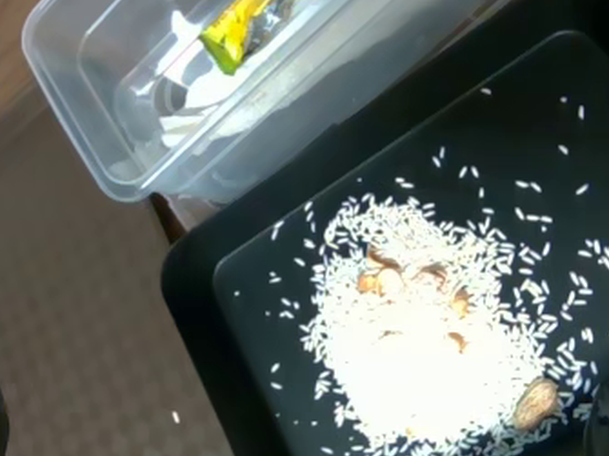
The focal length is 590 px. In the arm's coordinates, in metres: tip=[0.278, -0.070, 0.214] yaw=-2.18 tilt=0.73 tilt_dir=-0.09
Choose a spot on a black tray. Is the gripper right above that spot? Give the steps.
Black tray: at (575, 46)
Where the gripper would land: (468, 360)
Gap right in the image: about 0.060 m
Gap up in the image: about 0.158 m
Image right, in the arm's axes = (cos(yaw), sin(yaw)) = (cos(-2.18), sin(-2.18)) = (-0.572, -0.820)
Image up, in the arm's axes = (-sin(yaw), cos(yaw)) = (0.820, -0.572)
Move = gap right * image right + gap up * image up = 0.060 * (-0.572, -0.820) + 0.158 * (0.820, -0.572) = (0.095, -0.140) m
Target = tip + move = (0.278, -0.070) + (0.095, -0.140) = (0.373, -0.210) m
Distance to move = sqrt(0.095^2 + (-0.140)^2) = 0.169 m
Lined up (within 0.02 m)? 0.169 >= 0.02, so no
